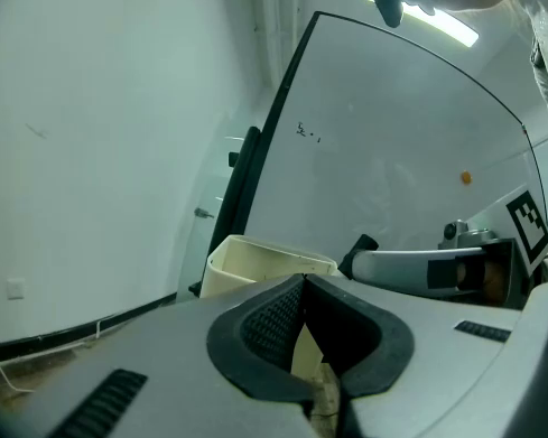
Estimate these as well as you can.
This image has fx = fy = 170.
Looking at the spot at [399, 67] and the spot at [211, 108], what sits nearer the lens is the spot at [399, 67].
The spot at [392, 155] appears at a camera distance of 0.249 m.
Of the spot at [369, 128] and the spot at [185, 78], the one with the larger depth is the spot at [185, 78].
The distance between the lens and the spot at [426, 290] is 0.084 m.
